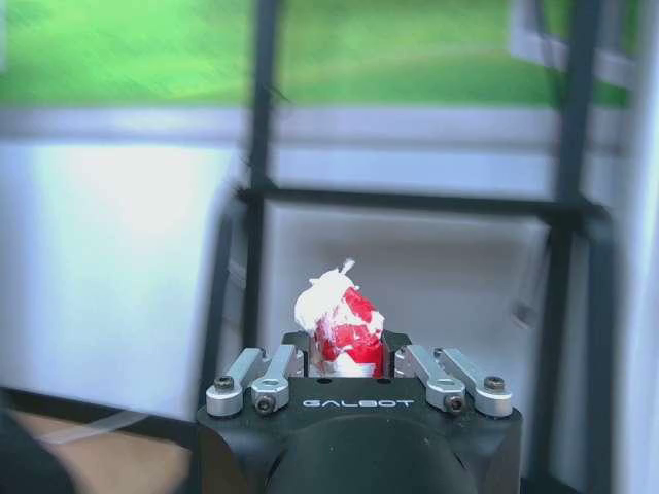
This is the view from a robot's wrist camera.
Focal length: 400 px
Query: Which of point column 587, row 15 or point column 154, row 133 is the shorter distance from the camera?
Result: Point column 587, row 15.
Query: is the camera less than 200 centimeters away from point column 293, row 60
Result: Yep.
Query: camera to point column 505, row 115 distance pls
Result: 74.4 centimeters.
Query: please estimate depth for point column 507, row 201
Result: 48.4 centimeters.
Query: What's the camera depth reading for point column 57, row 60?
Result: 93.6 centimeters.
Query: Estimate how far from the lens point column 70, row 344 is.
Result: 98.0 centimeters.
